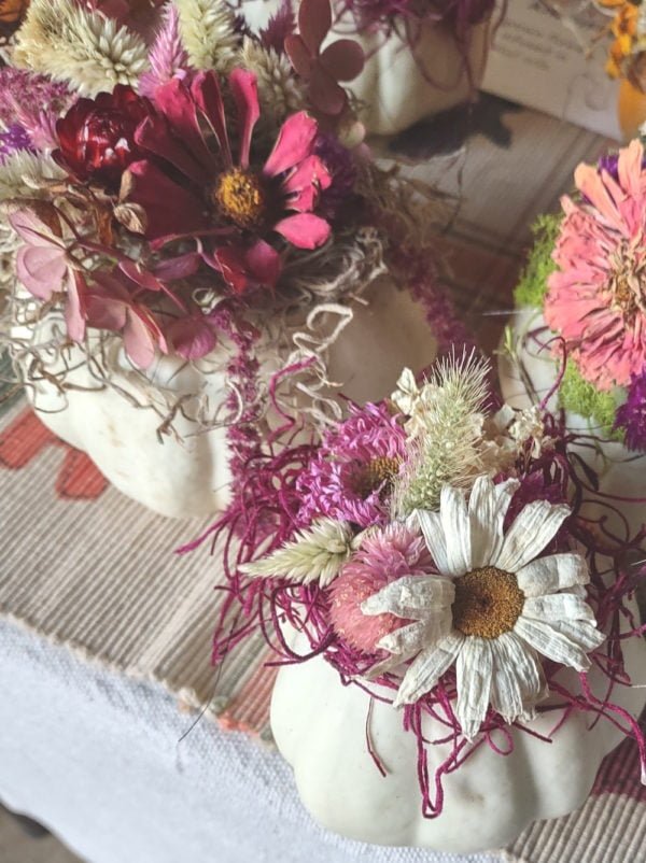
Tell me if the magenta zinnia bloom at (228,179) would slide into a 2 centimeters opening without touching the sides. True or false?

false

